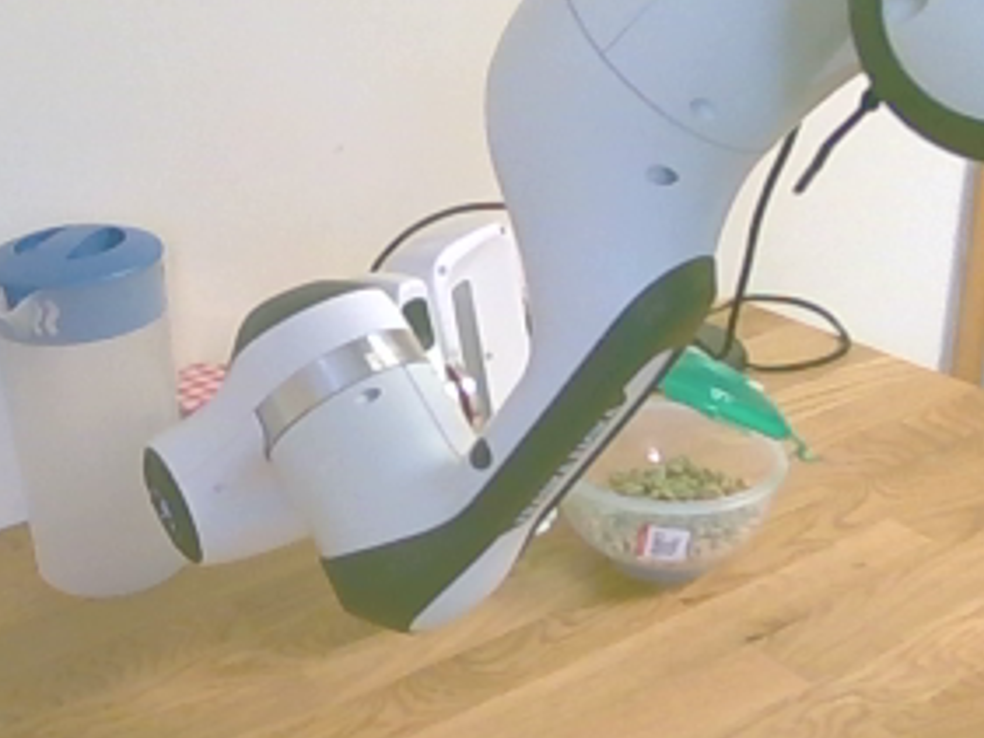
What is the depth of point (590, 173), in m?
0.509
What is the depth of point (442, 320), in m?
0.799
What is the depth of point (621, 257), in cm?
52.3
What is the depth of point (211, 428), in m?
0.705
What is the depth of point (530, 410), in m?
0.576
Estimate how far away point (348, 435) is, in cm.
65.5
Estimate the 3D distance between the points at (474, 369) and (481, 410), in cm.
2.7
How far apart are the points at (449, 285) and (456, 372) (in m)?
0.054
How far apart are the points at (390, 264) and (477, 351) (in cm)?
7.5
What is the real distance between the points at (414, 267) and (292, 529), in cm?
17.4
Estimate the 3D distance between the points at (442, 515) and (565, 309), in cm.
12.8
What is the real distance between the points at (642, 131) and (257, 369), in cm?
25.3
